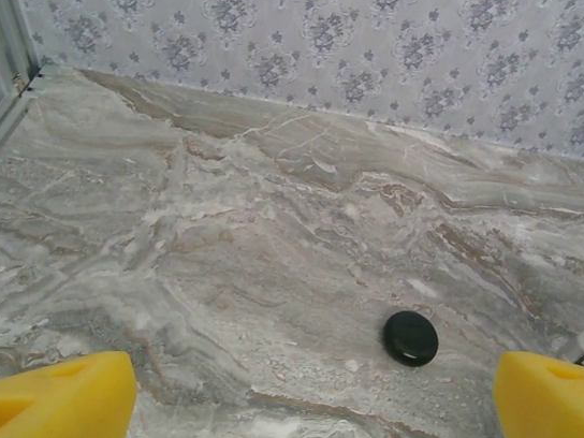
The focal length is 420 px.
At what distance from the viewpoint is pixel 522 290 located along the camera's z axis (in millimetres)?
436

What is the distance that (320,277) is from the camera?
40.3cm

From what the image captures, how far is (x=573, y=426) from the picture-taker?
0.06 metres

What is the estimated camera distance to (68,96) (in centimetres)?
49.8

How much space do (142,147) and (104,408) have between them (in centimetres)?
42.2

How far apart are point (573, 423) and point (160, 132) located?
0.48m

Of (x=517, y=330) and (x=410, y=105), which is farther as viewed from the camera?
(x=410, y=105)

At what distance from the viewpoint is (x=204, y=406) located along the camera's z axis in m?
0.32

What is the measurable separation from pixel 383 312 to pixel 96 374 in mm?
338

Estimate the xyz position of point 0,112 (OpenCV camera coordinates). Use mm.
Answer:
(-338, -124, 496)

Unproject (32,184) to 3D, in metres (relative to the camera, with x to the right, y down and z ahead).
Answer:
(-0.250, -0.034, 0.413)

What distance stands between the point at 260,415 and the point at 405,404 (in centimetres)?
11.9

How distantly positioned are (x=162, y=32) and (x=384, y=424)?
489mm

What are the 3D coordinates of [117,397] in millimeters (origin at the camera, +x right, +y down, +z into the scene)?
(-36, 37, 88)

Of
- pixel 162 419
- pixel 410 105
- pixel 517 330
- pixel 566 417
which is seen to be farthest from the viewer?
pixel 410 105

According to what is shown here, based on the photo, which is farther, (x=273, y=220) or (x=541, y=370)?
(x=273, y=220)

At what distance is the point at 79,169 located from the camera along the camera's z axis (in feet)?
1.42

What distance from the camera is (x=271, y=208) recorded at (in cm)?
44.5

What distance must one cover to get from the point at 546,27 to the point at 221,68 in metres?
0.40

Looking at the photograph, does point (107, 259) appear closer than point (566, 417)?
No

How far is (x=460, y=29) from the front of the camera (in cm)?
49.2

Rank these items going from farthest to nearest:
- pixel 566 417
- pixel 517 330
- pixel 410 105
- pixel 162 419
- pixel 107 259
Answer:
pixel 410 105 → pixel 517 330 → pixel 107 259 → pixel 162 419 → pixel 566 417

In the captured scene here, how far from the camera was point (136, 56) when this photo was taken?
1.774 ft
